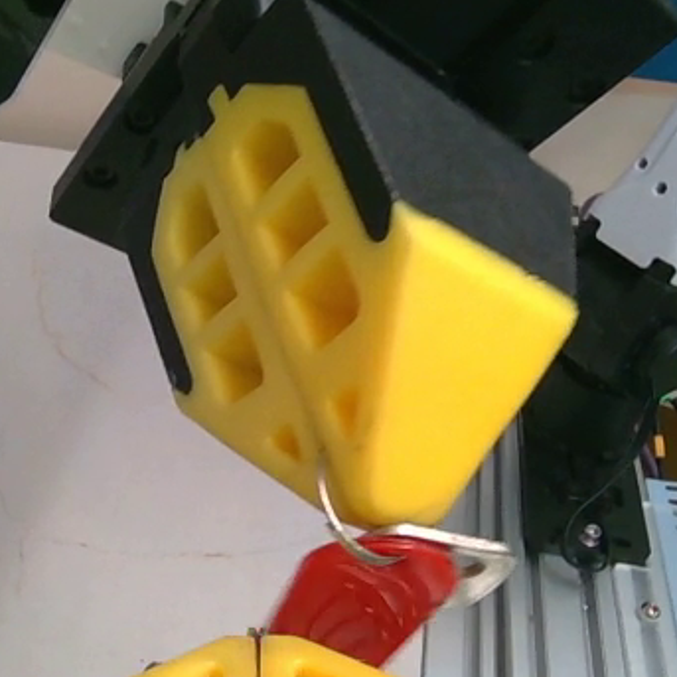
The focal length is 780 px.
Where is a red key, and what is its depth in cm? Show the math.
Position in the image: (354, 606)
Edge pixels: (296, 570), (432, 613)
Span in pixels = √((432 − 296)² + (613 − 570)²) = 143 px
Real span ≈ 1.9 cm
Depth = focal length × real span / span in pixels = 780 × 1.9 / 143 = 10.4 cm
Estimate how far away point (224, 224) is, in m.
0.115
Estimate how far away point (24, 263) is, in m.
0.637
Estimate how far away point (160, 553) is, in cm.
44.0
